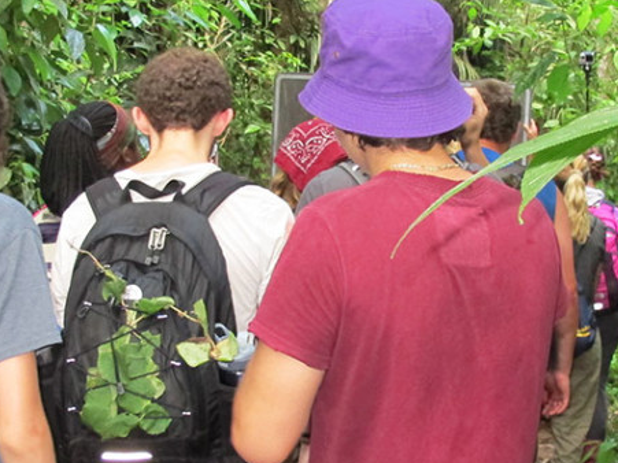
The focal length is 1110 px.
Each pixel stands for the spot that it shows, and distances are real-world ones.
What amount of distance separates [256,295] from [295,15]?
9380 millimetres

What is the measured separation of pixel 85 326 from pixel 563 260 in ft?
6.05

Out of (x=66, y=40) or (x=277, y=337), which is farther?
(x=66, y=40)

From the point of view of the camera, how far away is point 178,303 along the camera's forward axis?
7.66 feet

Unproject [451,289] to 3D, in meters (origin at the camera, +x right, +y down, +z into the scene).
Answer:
(0.24, 0.10, 1.83)

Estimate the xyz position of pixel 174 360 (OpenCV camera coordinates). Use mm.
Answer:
(-280, 271, 2306)

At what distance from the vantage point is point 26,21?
3.96 m

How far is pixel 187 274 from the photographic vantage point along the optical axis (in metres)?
2.36

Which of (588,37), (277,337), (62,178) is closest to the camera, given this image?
(277,337)

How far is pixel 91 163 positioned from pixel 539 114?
9181 mm

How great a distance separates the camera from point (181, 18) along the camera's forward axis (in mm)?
4853

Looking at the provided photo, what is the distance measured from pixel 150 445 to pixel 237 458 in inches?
8.6

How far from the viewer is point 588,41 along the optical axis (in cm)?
867

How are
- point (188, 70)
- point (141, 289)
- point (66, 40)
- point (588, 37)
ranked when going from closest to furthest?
point (141, 289), point (188, 70), point (66, 40), point (588, 37)

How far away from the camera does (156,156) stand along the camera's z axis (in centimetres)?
273

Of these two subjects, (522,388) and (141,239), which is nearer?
(522,388)

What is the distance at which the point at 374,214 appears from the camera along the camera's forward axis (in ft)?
5.97

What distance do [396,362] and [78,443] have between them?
0.86 metres

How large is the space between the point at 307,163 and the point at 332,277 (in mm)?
2196

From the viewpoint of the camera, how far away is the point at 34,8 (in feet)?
12.8

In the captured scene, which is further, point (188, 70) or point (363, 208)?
point (188, 70)

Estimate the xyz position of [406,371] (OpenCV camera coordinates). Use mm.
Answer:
(161, 233, 1821)

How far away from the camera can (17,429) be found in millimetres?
2100
